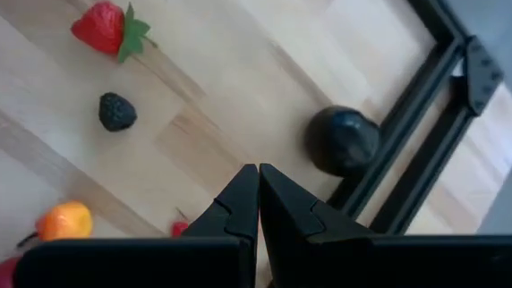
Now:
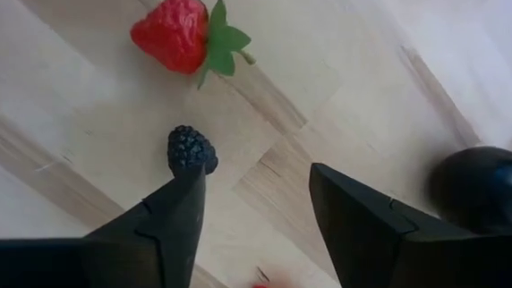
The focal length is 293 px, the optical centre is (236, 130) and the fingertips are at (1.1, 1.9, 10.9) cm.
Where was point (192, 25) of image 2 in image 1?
[110, 18]
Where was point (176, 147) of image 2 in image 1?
[104, 104]
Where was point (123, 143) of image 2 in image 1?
[65, 106]
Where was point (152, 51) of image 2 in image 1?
[85, 39]
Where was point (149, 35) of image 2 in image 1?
[83, 28]
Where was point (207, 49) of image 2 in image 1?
[123, 37]
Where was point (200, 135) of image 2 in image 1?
[123, 99]
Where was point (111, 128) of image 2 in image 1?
[55, 95]
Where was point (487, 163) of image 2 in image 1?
[331, 113]
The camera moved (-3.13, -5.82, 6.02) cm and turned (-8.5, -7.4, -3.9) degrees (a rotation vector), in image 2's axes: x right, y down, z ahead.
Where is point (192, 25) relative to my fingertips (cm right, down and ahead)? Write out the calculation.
In image 1: (110, 18)
Lens distortion: small
Without the rotation = (110, 18) rotated by (8.5, 7.4, 3.9) degrees = (155, -36)
Disparity in y = -36 - 25 = -61 px
Pixels from centre = -36 - 130 = -166 px
Depth = (focal length * move down - pixels from centre * move ahead) / disparity = (293 * (-5.82) - (-166) * 6.02) / (-61) = (-1705.26 - (-999.32)) / (-61) = -705.94 / (-61) = 11.6 cm
Right of the camera = (x - centre x) * depth / focal length = (192 - 236) * 11.6 / 293 = -1.7 cm
Down from the camera = (y - centre y) * depth / focal length = (25 - 130) * 11.6 / 293 = -4.2 cm
From the fingertips = (right, down, depth) - fingertips = (-1.7, -4.2, 11.6) - (1.1, 1.9, 10.9) = (-2.8, -6.1, 0.7) cm
Between the fingers? no
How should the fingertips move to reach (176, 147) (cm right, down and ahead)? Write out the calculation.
In image 1: (104, 104)
Lens distortion: small
Without the rotation = (104, 104) rotated by (8.5, 7.4, 3.9) degrees = (148, 54)
Disparity in y = 54 - 147 = -93 px
Pixels from centre = 54 - 130 = -76 px
Depth = (focal length * move down - pixels from centre * move ahead) / disparity = (293 * (-5.82) - (-76) * 6.02) / (-93) = (-1705.26 - (-457.52)) / (-93) = -1247.74 / (-93) = 13.4 cm
Right of the camera = (x - centre x) * depth / focal length = (176 - 236) * 13.4 / 293 = -2.7 cm
Down from the camera = (y - centre y) * depth / focal length = (147 - 130) * 13.4 / 293 = 0.8 cm
From the fingertips = (right, down, depth) - fingertips = (-2.7, 0.8, 13.4) - (1.1, 1.9, 10.9) = (-3.8, -1.1, 2.5) cm
Between the fingers? no
